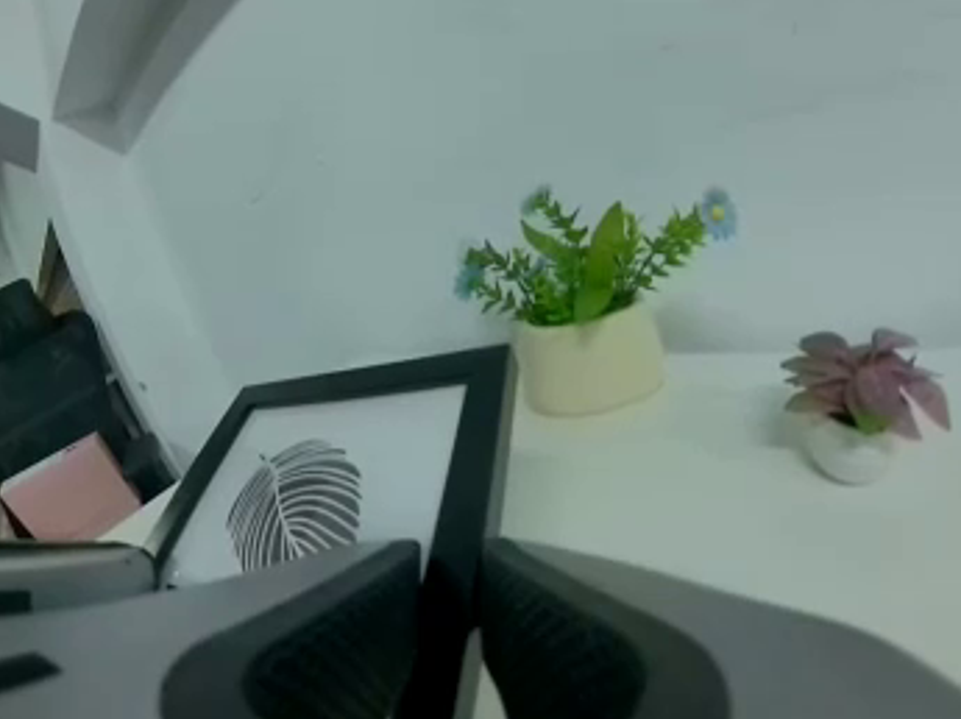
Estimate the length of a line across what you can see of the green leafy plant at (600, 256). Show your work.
Physical span ≈ 18.6 cm
Opposite edges: (466, 256), (689, 256)
Span in the image = 689 - 466 = 223 px
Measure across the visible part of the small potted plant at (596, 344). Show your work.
Physical span ≈ 14.8 cm
Opposite edges: (596, 224), (596, 411)
Span in the image = 411 - 224 = 187 px
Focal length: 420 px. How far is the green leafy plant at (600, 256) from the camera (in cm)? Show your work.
Distance = focal length × physical span / span in the image = 420 × 18.6 / 223 = 35.0 cm
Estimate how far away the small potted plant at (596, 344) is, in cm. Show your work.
Distance = focal length × physical span / span in the image = 420 × 14.8 / 187 = 33.2 cm
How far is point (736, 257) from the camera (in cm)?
31.9
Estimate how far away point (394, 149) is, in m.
0.47
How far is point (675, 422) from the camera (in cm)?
28.5
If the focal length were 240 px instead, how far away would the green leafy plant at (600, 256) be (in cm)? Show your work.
Distance = focal length × physical span / span in the image = 240 × 18.6 / 223 = 20.0 cm
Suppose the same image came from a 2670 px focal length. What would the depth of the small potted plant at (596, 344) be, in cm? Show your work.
Distance = focal length × physical span / span in the image = 2670 × 14.8 / 187 = 211.3 cm
